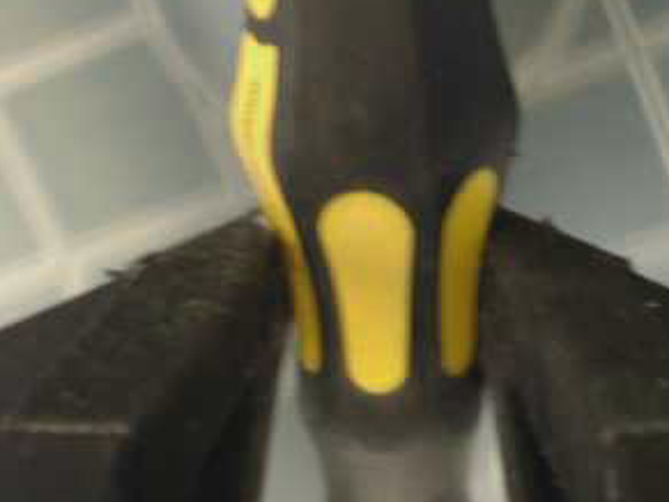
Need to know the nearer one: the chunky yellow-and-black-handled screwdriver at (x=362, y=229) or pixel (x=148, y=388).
pixel (x=148, y=388)
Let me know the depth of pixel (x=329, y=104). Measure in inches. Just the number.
4.7
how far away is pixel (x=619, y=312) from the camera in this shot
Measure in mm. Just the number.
113
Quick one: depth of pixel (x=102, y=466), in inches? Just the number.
3.4
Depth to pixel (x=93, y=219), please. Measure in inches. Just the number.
7.3
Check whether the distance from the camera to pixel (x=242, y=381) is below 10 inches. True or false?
true
